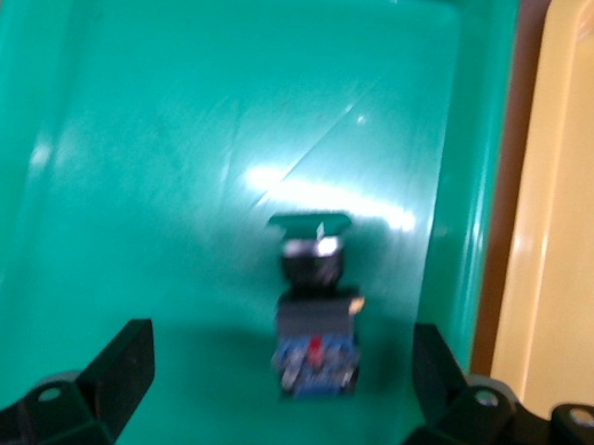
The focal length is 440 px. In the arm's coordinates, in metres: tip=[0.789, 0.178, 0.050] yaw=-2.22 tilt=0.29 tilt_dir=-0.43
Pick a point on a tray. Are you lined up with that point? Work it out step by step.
Tray: pixel (203, 72)
Where the gripper would land: (294, 321)
Offset right in the image ≈ -0.052 m
Offset up in the image ≈ 0.124 m
Image right, in the arm's axes = (cos(yaw), sin(yaw)) = (cos(-2.22), sin(-2.22)) = (-0.605, -0.797)
Image up, in the arm's axes = (-sin(yaw), cos(yaw)) = (0.797, -0.605)
Move = offset right * image right + offset up * image up = -0.052 * (-0.605, -0.797) + 0.124 * (0.797, -0.605) = (0.130, -0.034) m
Goal = tip + move = (0.789, 0.178) + (0.130, -0.034) = (0.919, 0.144) m
Distance to move = sqrt(0.130^2 + (-0.034)^2) = 0.134 m
Lined up (within 0.02 m)? 0.134 >= 0.02, so no
